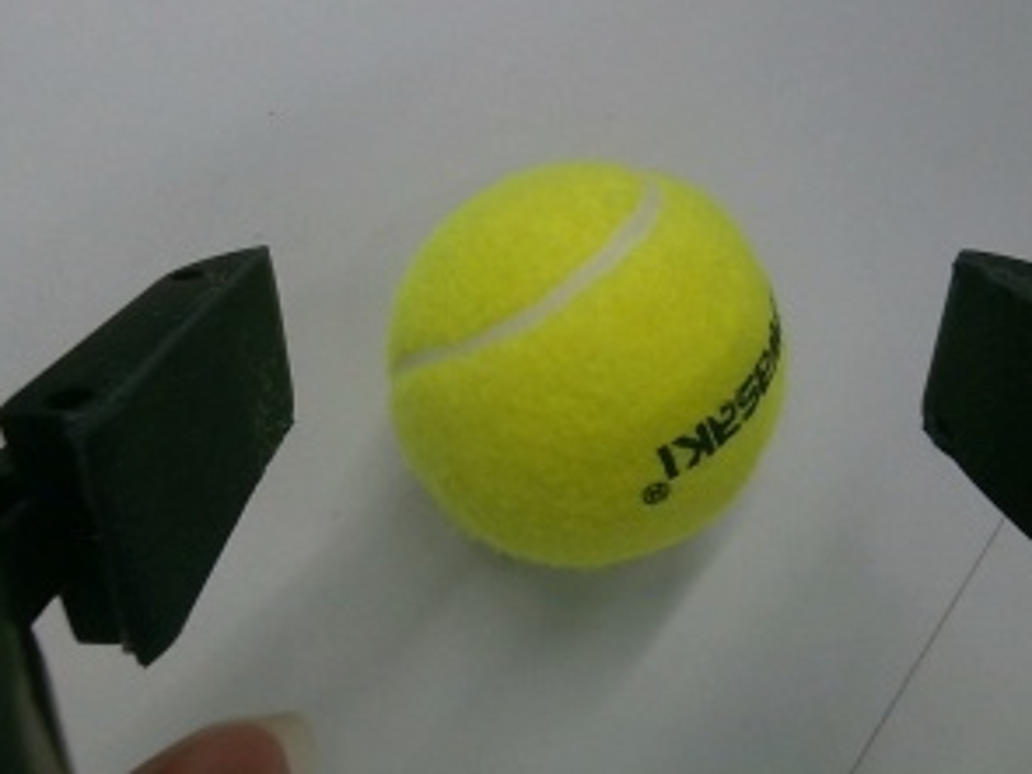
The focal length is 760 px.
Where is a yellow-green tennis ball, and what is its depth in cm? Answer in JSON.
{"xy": [589, 390], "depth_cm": 10.1}
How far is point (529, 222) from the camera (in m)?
0.11
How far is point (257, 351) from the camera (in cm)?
8.9
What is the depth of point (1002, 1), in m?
0.26
